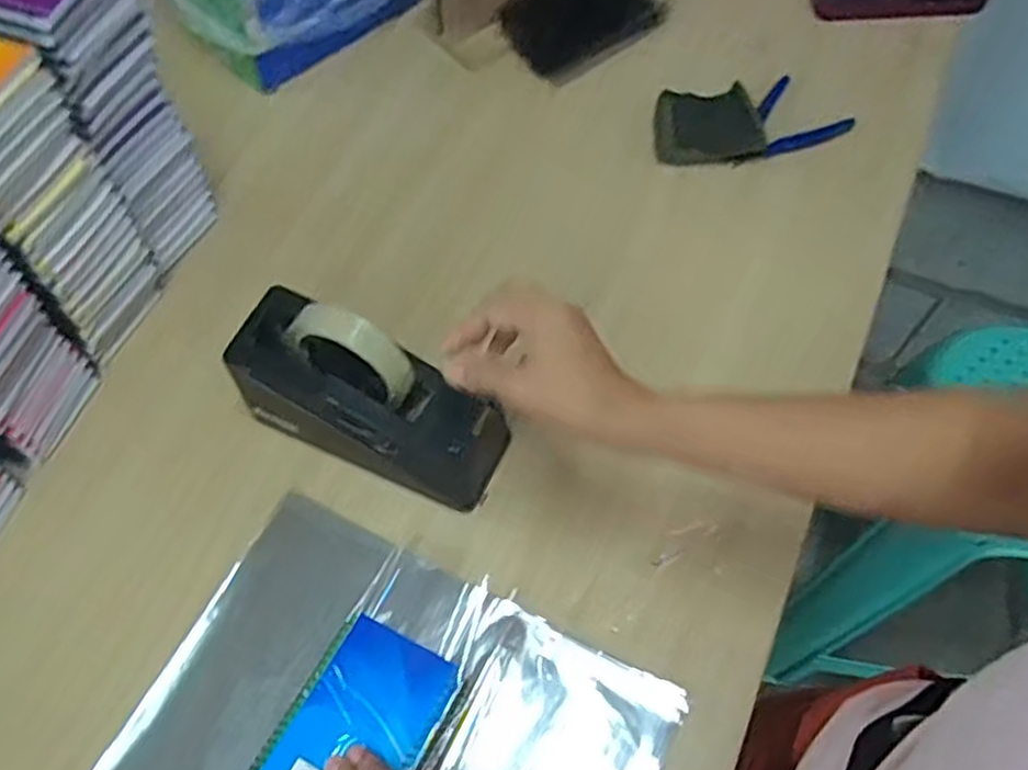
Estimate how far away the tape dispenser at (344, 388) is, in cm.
57.6
